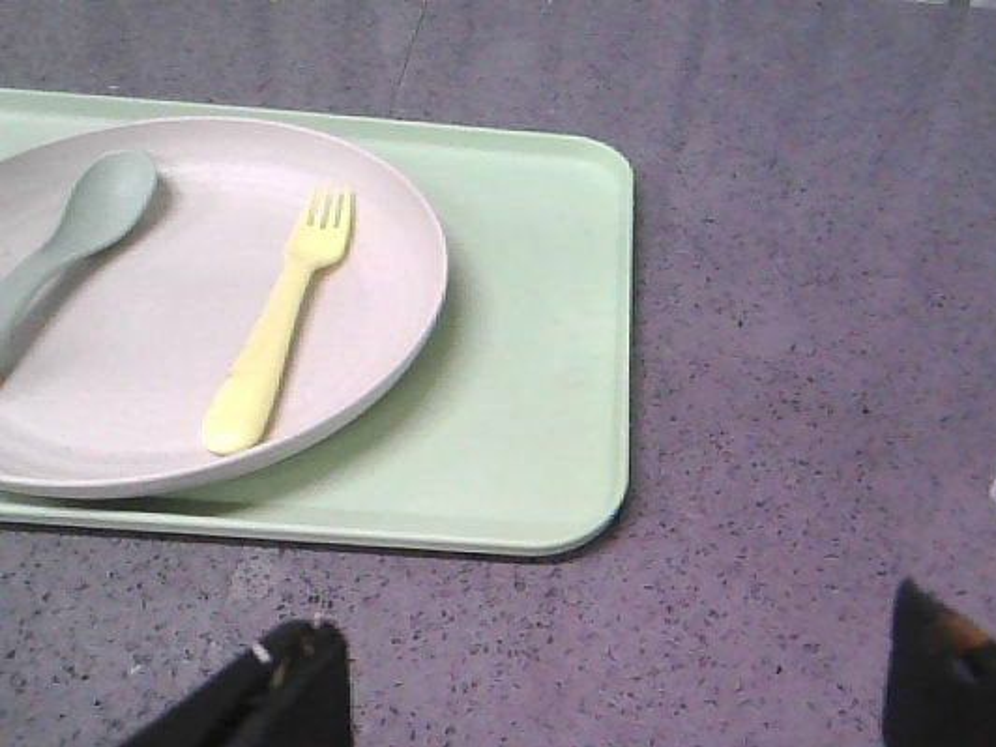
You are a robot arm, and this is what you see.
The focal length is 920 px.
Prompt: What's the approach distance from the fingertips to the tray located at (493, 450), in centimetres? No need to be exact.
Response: 23 centimetres

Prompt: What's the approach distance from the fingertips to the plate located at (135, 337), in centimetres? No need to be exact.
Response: 27 centimetres

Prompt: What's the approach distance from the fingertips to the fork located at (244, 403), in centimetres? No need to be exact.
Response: 24 centimetres

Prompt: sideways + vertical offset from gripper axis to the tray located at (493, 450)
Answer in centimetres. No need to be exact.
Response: left by 4 centimetres / down by 6 centimetres

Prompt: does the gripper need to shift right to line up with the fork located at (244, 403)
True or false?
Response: false

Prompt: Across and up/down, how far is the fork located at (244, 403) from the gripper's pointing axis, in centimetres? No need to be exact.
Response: left by 14 centimetres / down by 4 centimetres

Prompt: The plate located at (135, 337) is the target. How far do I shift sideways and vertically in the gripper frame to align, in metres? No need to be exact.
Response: left by 0.19 metres / down by 0.03 metres

